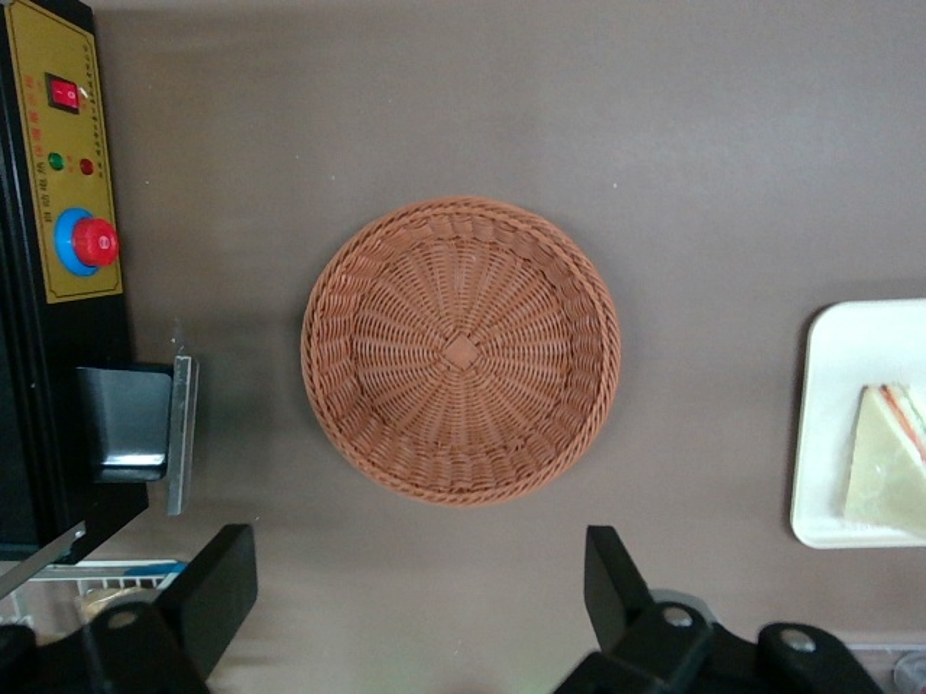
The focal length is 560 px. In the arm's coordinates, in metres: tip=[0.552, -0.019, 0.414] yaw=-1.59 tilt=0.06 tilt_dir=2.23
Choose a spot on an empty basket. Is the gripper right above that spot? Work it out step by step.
Empty basket: at (460, 352)
Going straight down, the gripper lands at: (472, 324)
Offset right in the picture ≈ -0.011 m
Offset up in the picture ≈ -0.027 m
Picture right, in the arm's axes = (cos(yaw), sin(yaw)) = (cos(-1.59), sin(-1.59)) = (-0.019, -1.000)
Picture up, in the arm's axes = (-sin(yaw), cos(yaw)) = (1.000, -0.019)
Move = offset right × picture right + offset up × picture up = -0.011 × (-0.019, -1.000) + (-0.027) × (1.000, -0.019) = (-0.027, 0.012) m
Goal = tip + move = (0.552, -0.019) + (-0.027, 0.012) = (0.525, -0.007) m
Distance to move = √((-0.027)² + 0.012²) = 0.030 m
Lined up (within 0.02 m)? 0.030 ≥ 0.02, so no
